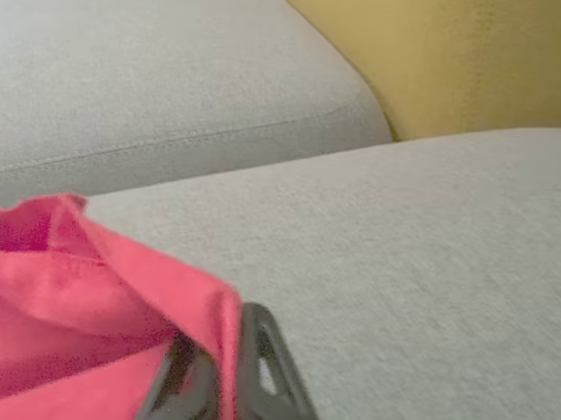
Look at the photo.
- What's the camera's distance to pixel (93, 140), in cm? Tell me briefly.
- Measured from the camera, pixel (93, 140) is 51.2 cm away.
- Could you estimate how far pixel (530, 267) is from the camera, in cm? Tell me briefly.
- The range from the camera to pixel (530, 267) is 27.6 cm.
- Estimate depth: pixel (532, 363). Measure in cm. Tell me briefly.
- The distance between the lens and pixel (532, 363) is 22.4 cm.
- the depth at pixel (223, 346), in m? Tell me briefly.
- Pixel (223, 346) is at a depth of 0.091 m.
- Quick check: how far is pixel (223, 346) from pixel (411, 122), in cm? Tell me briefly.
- As the crow flies, pixel (223, 346) to pixel (411, 122) is 52.6 cm.
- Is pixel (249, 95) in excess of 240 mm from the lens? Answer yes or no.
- Yes
